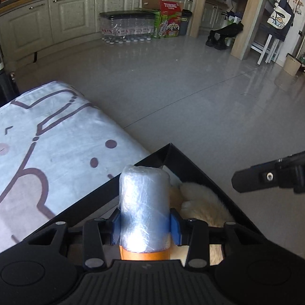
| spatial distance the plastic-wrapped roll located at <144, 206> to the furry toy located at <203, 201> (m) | 0.08 |
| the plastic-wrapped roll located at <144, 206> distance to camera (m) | 0.12 |
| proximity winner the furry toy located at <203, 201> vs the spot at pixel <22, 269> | spot at pixel <22, 269> |
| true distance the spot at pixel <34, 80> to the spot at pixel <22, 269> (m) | 1.02 |
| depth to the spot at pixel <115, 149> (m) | 0.28 |
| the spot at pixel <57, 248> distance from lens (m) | 0.06 |
